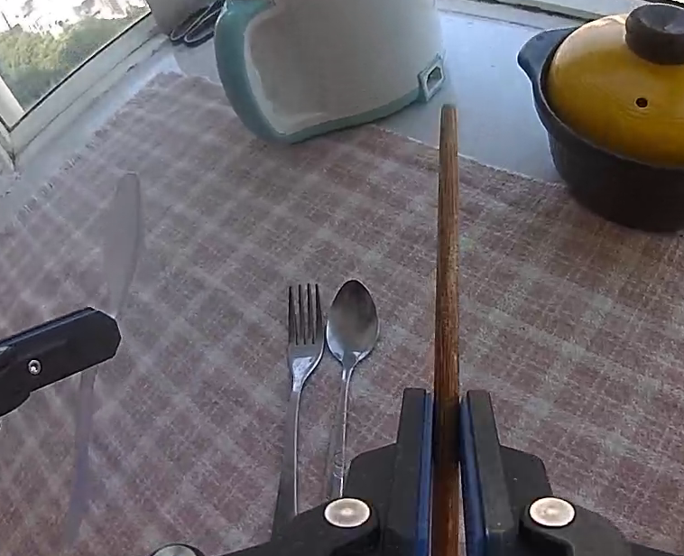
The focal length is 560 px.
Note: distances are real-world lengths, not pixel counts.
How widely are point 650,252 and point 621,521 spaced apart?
16.8 cm

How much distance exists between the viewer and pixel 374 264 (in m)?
0.37

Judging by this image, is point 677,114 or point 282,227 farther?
point 282,227

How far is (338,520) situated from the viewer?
0.263 ft

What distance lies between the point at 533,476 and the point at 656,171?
235 millimetres

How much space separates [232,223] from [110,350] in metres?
0.25

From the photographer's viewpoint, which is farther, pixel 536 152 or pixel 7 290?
pixel 7 290

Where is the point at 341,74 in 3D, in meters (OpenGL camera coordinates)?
(-0.004, 0.159, -0.418)

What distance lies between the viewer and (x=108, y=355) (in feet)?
0.64

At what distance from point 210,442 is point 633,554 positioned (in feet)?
0.98

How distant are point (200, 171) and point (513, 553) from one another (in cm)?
47.1

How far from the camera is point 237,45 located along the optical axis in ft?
1.23

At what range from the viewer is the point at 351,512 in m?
0.08

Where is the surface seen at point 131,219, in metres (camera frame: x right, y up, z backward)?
(-0.197, 0.052, -0.490)

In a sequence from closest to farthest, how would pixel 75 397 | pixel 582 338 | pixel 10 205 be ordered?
pixel 582 338 < pixel 75 397 < pixel 10 205

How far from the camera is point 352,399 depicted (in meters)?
0.32

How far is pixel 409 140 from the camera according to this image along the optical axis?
17.01 inches

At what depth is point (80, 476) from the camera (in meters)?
0.35

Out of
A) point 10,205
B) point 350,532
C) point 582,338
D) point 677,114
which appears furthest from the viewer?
point 10,205

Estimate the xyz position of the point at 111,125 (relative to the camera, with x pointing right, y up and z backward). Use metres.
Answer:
(-0.285, 0.178, -0.617)

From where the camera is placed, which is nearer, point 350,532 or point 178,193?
point 350,532

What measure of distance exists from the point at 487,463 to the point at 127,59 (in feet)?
2.59

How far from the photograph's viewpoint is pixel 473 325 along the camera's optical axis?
0.32 meters
